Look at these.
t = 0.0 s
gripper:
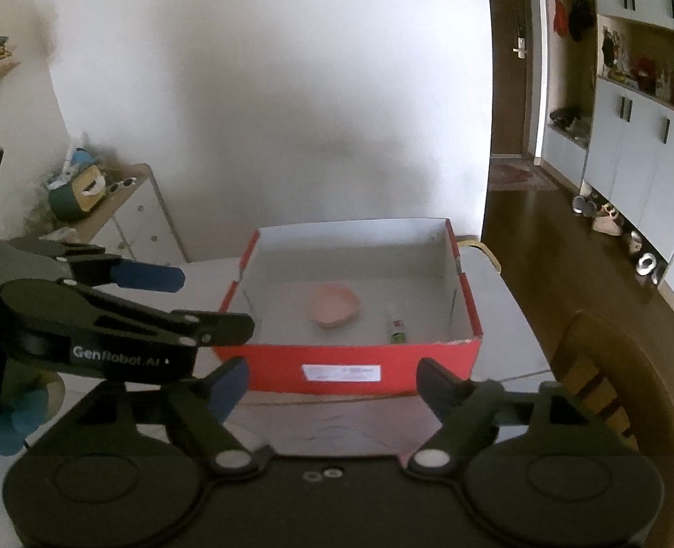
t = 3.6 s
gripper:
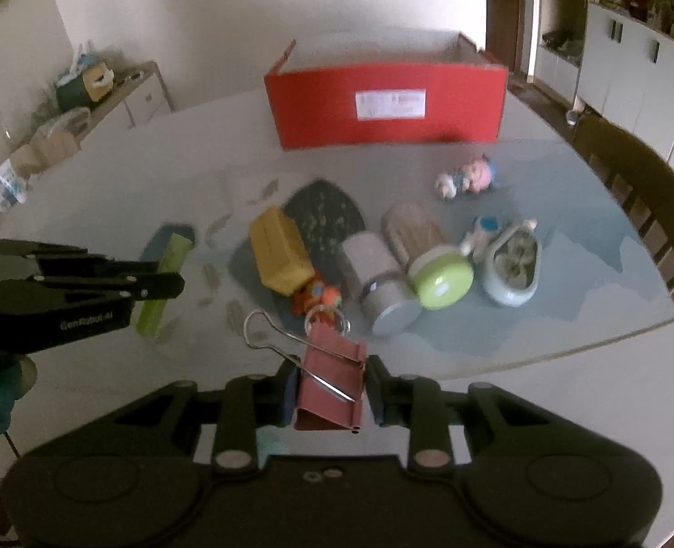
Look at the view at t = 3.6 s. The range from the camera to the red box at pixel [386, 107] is 13.8 inches.
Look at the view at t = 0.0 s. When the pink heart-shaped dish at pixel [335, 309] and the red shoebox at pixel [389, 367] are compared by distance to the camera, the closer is the red shoebox.
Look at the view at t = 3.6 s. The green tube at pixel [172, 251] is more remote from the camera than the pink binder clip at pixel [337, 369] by 3.4 inches.
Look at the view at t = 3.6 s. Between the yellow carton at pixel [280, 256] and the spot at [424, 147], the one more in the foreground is the yellow carton at pixel [280, 256].
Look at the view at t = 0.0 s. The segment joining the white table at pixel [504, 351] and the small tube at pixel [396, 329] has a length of 5.8 inches.
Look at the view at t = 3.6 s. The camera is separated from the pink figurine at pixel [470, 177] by 11.8 inches.
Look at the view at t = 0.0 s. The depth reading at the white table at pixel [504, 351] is 15.4 inches.
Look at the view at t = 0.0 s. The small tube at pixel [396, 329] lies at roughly 16.7 inches from the camera.
